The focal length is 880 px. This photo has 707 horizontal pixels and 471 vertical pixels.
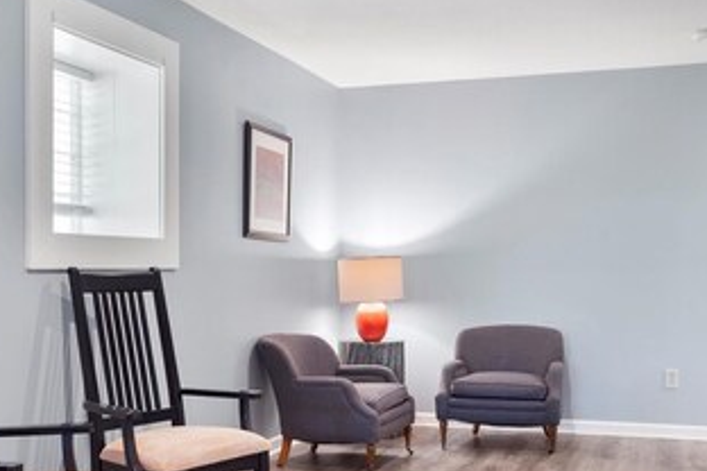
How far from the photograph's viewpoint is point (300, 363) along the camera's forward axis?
5211 millimetres

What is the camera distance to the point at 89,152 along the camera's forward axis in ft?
13.3

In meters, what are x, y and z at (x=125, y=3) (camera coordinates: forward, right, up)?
(4.00, -1.02, 1.04)

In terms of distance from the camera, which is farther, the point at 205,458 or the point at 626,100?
the point at 626,100

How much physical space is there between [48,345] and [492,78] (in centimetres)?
392

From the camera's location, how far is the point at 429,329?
6388mm

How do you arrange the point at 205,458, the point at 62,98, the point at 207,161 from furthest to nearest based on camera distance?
the point at 207,161 → the point at 62,98 → the point at 205,458

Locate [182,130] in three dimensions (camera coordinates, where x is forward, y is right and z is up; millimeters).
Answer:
(4424, -854, 523)

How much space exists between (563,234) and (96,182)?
3.33m

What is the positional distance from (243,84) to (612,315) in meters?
2.92

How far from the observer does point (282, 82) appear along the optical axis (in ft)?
18.5

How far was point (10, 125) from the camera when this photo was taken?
3.28 meters

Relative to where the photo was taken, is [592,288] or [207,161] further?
[592,288]

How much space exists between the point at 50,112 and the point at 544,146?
3.70 meters

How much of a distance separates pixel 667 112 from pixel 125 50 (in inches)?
145

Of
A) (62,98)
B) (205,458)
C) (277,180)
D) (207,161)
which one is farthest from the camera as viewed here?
(277,180)

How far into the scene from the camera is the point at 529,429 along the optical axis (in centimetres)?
590

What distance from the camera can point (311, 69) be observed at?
6053mm

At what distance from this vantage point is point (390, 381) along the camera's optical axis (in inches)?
215

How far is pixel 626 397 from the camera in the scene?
589cm

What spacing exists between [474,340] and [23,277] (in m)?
3.41

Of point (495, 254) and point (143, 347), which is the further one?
point (495, 254)

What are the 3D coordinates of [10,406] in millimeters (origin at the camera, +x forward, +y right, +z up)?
(3218, -1261, -631)
